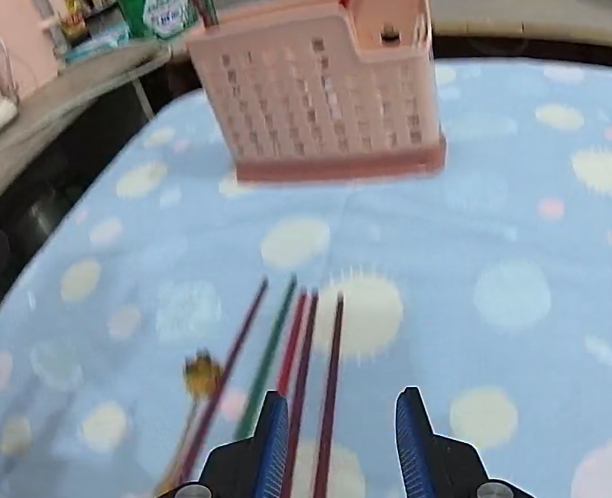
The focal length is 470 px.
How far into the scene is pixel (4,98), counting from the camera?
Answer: 26.9 in
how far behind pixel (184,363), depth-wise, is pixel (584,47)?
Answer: 8.5 in
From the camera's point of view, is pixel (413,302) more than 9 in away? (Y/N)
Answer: Y
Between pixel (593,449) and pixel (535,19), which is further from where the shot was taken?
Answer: Pixel (535,19)
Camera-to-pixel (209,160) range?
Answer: 19.1 in
